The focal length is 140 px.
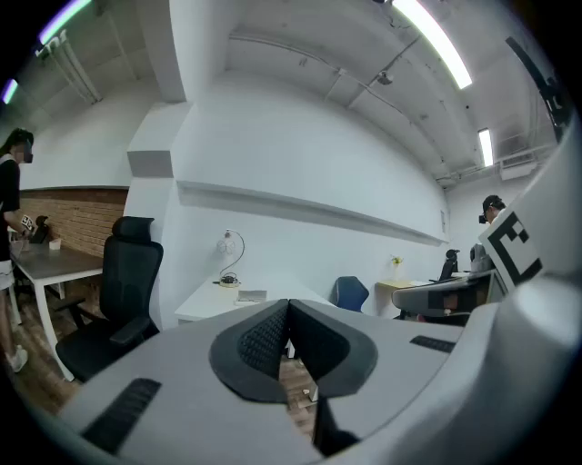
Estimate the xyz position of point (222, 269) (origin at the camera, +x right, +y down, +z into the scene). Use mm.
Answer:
(-531, 282, 1005)

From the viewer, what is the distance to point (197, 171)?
854 mm

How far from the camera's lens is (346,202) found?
1.262 meters

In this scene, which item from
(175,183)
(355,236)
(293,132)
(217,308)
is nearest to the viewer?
(217,308)

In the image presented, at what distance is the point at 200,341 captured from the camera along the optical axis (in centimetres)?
4.4

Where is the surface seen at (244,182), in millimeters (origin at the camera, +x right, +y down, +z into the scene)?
(-339, -388, 963)

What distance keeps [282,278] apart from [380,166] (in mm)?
1872

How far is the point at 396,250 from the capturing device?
1744mm

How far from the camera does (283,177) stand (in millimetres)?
1064

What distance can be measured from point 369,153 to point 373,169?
237 millimetres

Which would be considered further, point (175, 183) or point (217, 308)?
point (175, 183)

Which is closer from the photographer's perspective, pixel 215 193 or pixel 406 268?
pixel 215 193

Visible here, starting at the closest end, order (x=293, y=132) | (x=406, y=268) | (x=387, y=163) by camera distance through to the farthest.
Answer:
1. (x=293, y=132)
2. (x=387, y=163)
3. (x=406, y=268)

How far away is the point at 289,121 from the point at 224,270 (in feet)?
4.966

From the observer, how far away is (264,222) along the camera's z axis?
115.2 centimetres

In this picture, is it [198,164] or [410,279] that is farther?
[410,279]

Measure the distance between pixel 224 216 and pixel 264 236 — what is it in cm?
36.8

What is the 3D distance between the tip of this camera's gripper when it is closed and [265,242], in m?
1.052

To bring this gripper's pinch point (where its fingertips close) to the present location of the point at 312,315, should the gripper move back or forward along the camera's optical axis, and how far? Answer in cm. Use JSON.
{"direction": "back", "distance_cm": 3.5}

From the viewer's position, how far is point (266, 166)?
1.028 meters

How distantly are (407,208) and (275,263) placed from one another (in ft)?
6.878

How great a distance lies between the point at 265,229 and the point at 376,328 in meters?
1.126

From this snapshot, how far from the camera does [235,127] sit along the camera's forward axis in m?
0.964

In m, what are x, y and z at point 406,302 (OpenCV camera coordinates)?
(0.134, 0.080, 0.120)

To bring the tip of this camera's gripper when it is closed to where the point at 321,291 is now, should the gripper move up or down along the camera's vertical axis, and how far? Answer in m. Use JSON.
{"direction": "down", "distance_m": 0.522}

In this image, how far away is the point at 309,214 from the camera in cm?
129.8

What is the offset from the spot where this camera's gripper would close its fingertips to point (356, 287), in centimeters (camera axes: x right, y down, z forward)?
(69.7, 51.8, 120.8)
